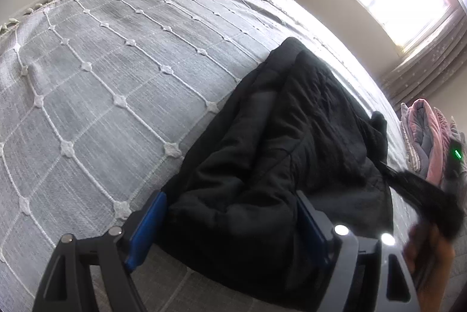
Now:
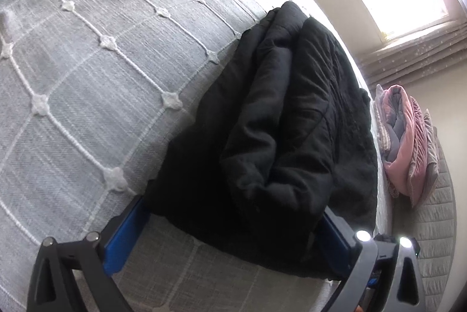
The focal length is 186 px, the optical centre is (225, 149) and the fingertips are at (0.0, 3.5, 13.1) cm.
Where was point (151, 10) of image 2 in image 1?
[156, 68]
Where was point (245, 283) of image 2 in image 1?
out of view
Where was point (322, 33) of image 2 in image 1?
[310, 68]
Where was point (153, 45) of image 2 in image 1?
[158, 102]
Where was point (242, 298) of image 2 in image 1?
out of view
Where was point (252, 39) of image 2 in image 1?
[241, 88]
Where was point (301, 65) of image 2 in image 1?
[278, 107]
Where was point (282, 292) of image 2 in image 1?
out of view
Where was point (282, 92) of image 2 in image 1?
[253, 138]
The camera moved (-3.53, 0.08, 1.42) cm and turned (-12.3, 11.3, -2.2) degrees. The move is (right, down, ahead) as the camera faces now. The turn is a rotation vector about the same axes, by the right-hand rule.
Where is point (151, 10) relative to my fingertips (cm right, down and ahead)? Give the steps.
In image 1: (156, 68)
Lens distortion: too large to triangulate
Depth by eye ≈ 12.4 cm
Right of the camera ≈ -6.8 cm
Down from the camera ≈ -12.6 cm
Offset = (right, down, depth) - fingertips = (-6.8, -12.6, 12.4) - (0.0, 3.5, 13.1) = (-6.8, -16.1, -0.7) cm
Between the fingers? no
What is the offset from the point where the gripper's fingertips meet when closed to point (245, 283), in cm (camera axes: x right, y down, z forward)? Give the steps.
In image 1: out of view, so can't triangulate
Depth by eye ≈ 12.5 cm
Right of the camera ≈ 1.6 cm
Down from the camera ≈ 11.1 cm
Offset = (right, down, depth) - fingertips = (1.6, 11.1, 12.5) - (0.0, 3.5, 13.1) = (1.6, 7.6, -0.6) cm
Between the fingers? no
